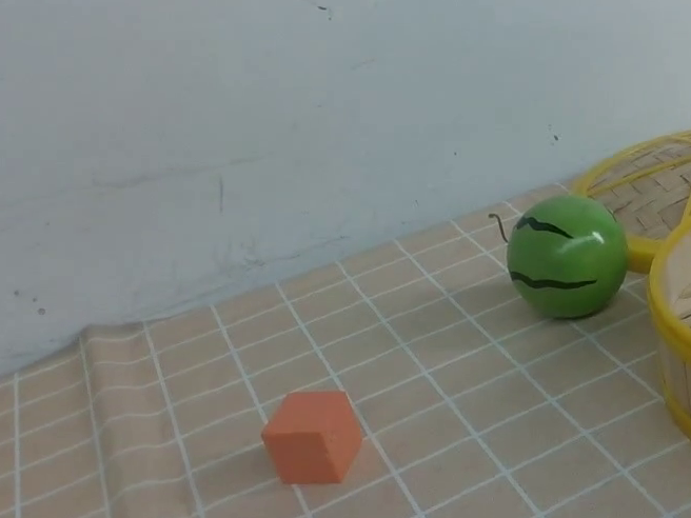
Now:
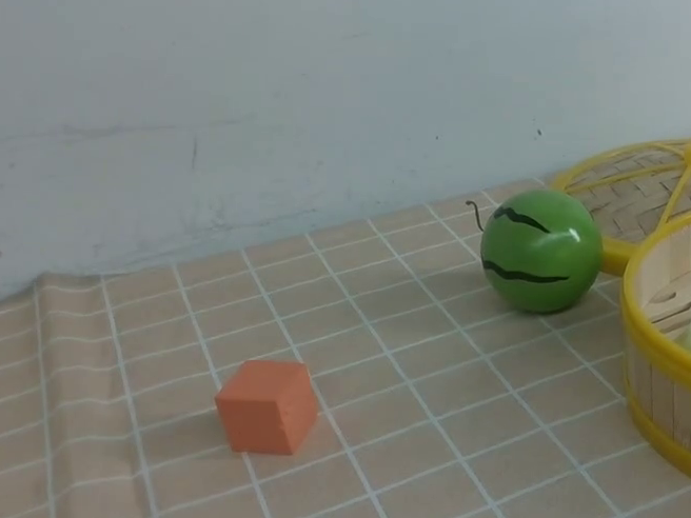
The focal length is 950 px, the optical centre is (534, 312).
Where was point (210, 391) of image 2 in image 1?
[257, 426]
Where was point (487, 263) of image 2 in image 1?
[514, 274]
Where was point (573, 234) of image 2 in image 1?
[597, 237]
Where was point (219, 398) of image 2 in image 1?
[266, 433]
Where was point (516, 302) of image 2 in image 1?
[547, 310]
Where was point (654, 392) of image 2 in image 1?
[690, 389]
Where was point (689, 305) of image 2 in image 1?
out of view
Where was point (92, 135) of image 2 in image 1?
[120, 187]
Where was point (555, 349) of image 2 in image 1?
[589, 353]
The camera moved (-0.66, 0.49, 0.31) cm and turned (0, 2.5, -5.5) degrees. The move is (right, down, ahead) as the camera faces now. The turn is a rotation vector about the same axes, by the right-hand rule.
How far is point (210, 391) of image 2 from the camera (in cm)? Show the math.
In image 1: (257, 426)
Lens distortion: small
With the camera's turn undone = (257, 426) rotated by (0, -2.5, 5.5) degrees = (202, 398)
Parallax in x = 202 - 210 = -8 px, too small to triangulate
Depth ≈ 55.5 cm
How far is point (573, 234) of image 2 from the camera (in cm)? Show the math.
In image 1: (597, 237)
Lens distortion: small
With the camera's turn undone = (597, 237) rotated by (0, -2.5, 5.5) degrees = (562, 242)
Parallax in x = 562 - 573 = -11 px
Pixels from centre = 562 - 534 = 28 px
Depth = (focal length · move right - pixels from centre · move ahead) / parallax = (950 · (-0.66) - 28 · 0.31) / (-11) = (-627 - 8.68) / (-11) = -635.68 / (-11) = 57.8 cm
